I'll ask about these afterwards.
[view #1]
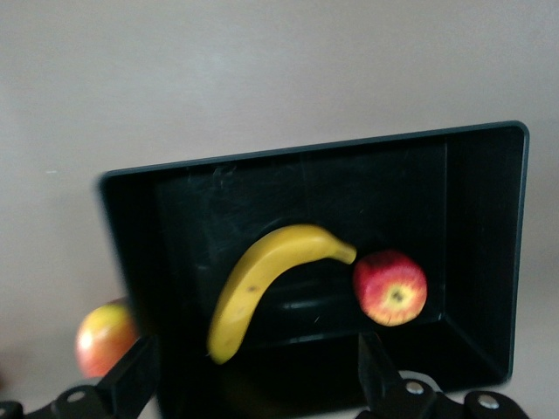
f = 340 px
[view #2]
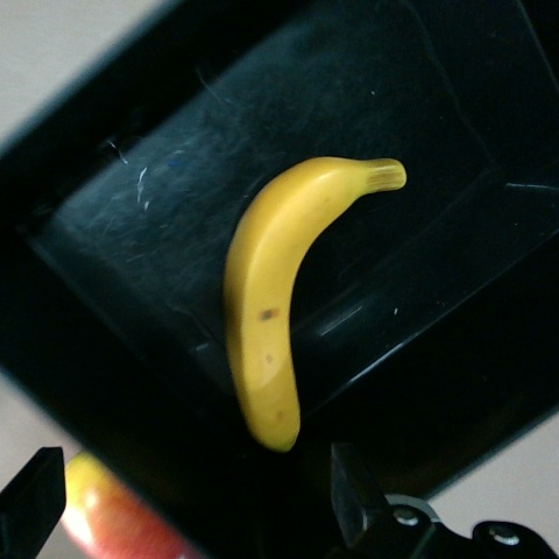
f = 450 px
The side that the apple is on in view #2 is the left.
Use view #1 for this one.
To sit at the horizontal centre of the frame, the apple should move left.
